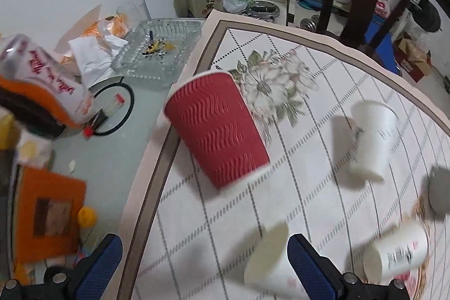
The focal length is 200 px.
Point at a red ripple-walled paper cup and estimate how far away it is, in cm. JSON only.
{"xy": [208, 112], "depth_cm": 17.3}
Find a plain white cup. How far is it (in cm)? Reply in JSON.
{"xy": [372, 161], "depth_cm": 16.4}
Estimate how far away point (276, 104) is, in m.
0.242
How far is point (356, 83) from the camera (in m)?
0.231
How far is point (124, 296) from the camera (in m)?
0.223
